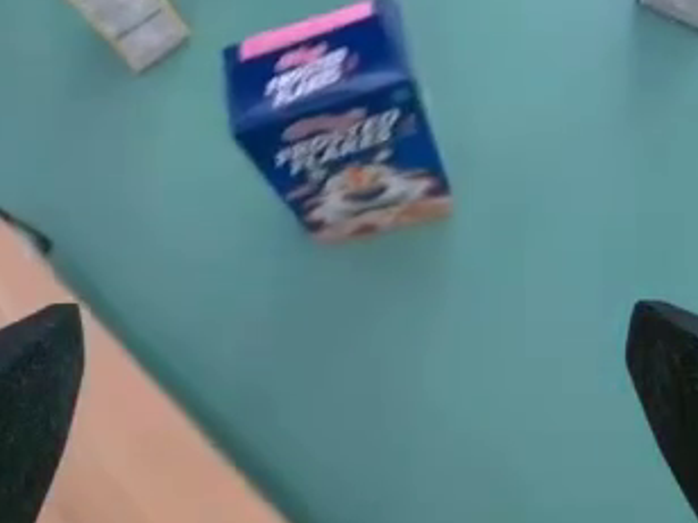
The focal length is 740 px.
- What is the distance between the camera and the surface at <499, 191>?
- Roughly 15.0 inches
- Could you check if the surface at <307, 449> is closer to the camera than 18 inches?
- Yes
- I want to know how far the surface at <96, 399> is from the camera.
- Roughly 13.5 inches
